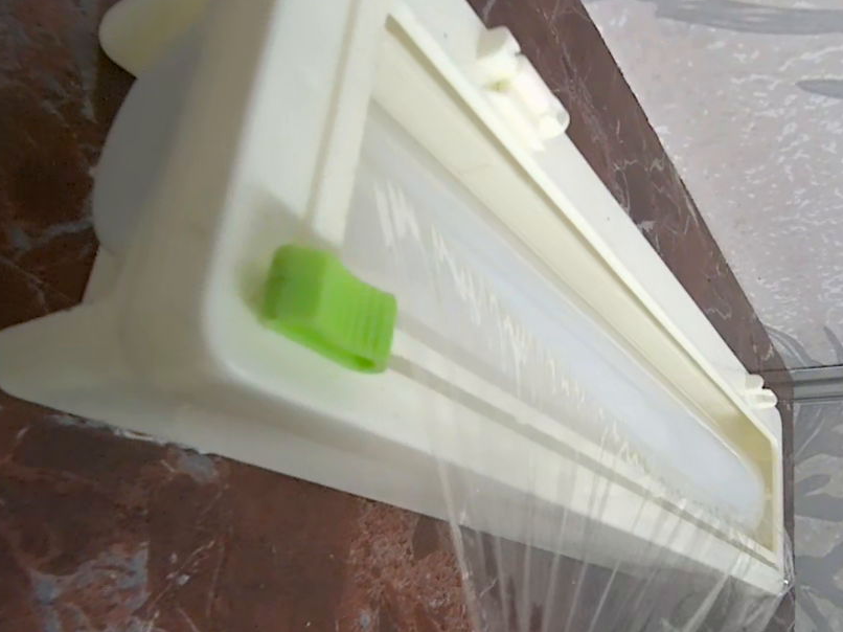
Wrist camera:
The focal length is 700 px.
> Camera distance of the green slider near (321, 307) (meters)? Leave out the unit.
0.096
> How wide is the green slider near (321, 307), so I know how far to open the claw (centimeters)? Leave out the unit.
1.1
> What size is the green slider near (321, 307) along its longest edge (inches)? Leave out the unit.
0.8
